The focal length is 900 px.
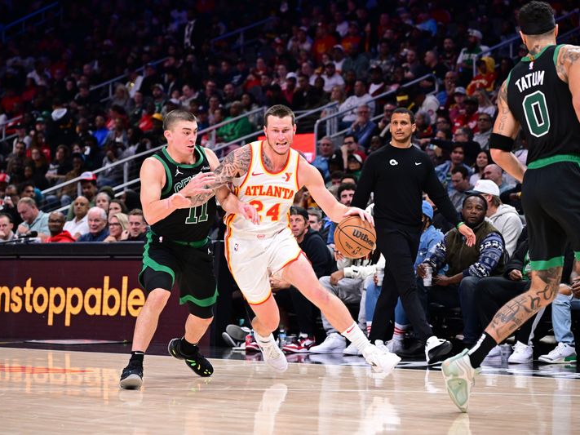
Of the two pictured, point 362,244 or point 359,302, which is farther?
point 359,302

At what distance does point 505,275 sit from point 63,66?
51.3 ft

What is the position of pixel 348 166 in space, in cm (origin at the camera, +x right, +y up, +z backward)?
(81, 70, -1241)

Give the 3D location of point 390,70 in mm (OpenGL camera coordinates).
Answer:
(1748, 2559, -15669)

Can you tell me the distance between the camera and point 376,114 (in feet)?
49.4

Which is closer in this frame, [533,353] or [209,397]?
[209,397]

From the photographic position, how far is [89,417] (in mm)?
4571

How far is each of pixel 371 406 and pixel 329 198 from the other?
199 cm

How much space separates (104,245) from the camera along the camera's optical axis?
10.5 metres

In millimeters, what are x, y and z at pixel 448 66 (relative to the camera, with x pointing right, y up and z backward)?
(2614, 2493, -14867)

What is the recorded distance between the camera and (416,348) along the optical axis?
28.4ft

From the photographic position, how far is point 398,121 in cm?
795

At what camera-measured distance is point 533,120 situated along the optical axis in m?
4.81

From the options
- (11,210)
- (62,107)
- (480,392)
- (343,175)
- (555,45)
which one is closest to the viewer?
(555,45)

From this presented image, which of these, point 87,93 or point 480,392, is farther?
point 87,93

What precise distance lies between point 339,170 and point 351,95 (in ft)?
10.5

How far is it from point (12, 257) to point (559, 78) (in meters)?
8.25

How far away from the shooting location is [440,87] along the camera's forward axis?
14.7 m

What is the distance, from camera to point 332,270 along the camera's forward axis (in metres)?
10.0

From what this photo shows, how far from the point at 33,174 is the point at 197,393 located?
475 inches

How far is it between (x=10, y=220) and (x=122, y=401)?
26.1 ft

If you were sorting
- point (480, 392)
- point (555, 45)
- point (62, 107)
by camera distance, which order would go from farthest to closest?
point (62, 107)
point (480, 392)
point (555, 45)

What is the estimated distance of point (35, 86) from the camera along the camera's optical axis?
69.9 feet
